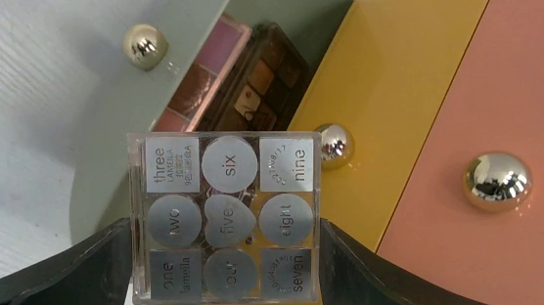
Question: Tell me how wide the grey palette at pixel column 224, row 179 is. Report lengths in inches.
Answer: 2.6 in.

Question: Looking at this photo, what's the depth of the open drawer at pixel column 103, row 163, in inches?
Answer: 7.2 in.

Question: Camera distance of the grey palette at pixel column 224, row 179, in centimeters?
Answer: 13.3 cm.

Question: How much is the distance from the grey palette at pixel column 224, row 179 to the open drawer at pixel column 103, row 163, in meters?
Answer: 0.079 m.

